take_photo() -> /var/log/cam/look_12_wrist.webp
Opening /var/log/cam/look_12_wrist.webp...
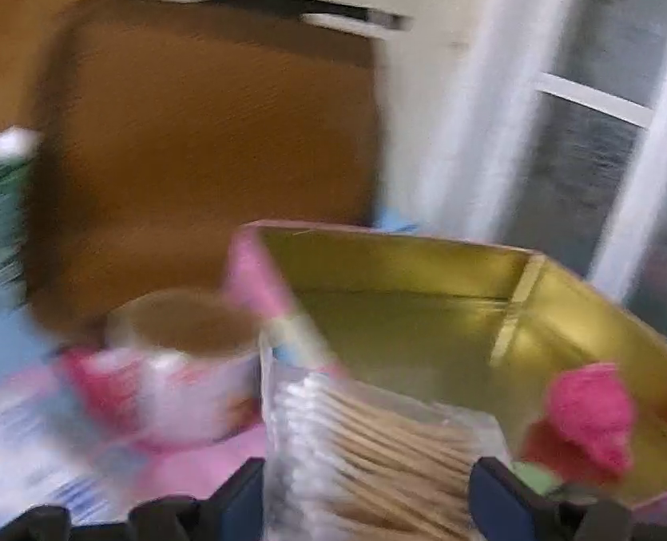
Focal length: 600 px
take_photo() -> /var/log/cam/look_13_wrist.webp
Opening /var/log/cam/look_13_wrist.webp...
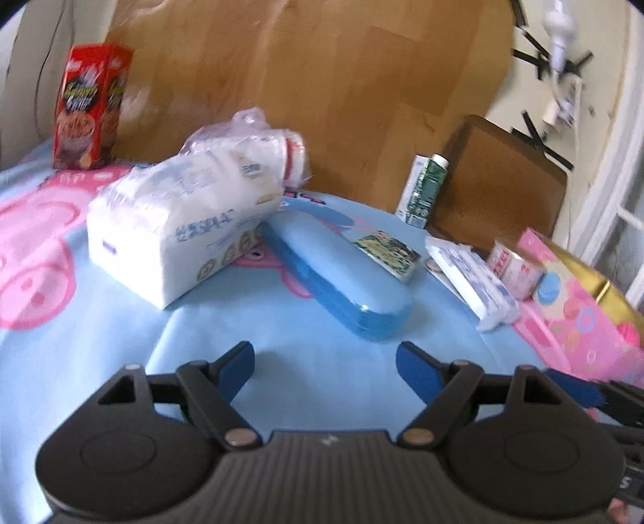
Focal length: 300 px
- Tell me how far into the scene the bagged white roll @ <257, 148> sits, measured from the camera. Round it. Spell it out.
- thirty-seven centimetres
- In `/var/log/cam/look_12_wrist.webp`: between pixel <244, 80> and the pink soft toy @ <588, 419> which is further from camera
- pixel <244, 80>
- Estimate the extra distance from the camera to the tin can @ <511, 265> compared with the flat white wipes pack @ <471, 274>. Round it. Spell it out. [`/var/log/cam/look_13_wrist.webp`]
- seven centimetres
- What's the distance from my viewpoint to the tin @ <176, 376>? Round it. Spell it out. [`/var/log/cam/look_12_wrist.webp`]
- twenty-nine centimetres
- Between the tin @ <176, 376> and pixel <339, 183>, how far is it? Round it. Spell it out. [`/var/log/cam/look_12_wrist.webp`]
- thirty-seven centimetres
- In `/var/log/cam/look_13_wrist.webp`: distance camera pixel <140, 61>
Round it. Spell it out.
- thirty-six centimetres
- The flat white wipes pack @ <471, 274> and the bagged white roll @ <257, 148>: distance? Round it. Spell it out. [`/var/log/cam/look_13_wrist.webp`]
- thirty-one centimetres
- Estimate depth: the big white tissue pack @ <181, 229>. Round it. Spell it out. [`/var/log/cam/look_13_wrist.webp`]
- fifteen centimetres
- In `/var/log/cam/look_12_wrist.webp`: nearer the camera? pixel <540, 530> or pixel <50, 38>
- pixel <540, 530>
